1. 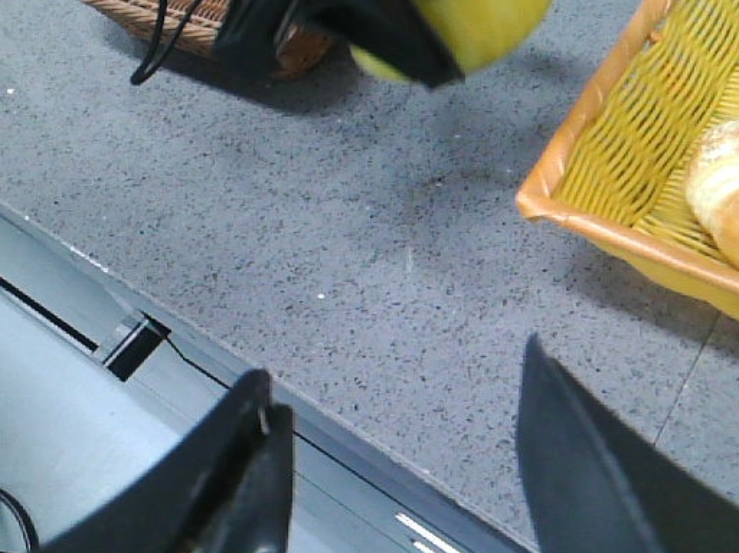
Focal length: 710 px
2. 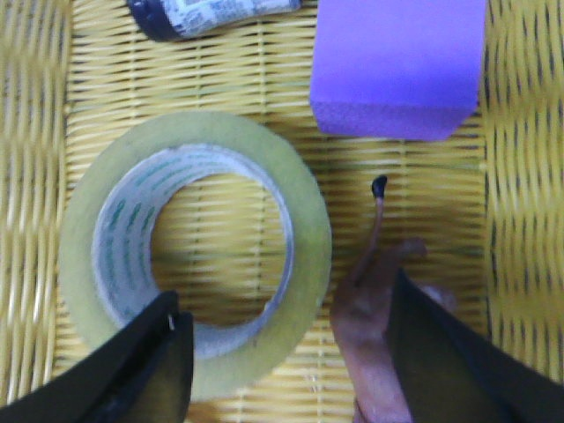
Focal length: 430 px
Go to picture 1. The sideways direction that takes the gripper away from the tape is left.
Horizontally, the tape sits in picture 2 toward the left.
